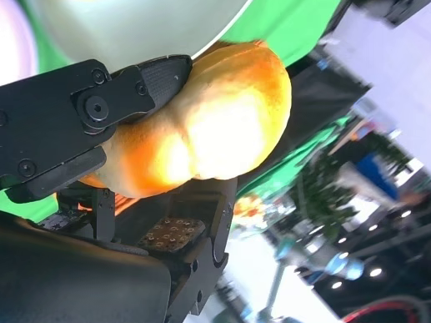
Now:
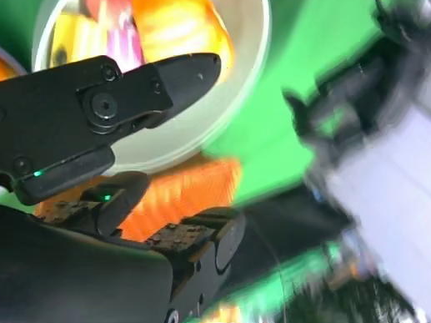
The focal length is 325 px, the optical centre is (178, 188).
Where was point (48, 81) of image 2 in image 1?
on the gripper
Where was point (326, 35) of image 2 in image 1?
out of view
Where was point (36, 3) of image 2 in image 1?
out of view
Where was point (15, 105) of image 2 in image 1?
on the gripper
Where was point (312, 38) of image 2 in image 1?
out of view
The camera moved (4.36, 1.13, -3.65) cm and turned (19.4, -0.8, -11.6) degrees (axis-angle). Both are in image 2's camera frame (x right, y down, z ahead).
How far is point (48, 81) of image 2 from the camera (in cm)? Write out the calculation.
Match in image 1: it moves with the camera, so can't triangulate
Estimated depth ≈ 7.5 cm
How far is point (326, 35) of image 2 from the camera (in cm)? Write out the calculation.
Match in image 1: out of view, so can't triangulate
Estimated depth ≈ 45.0 cm
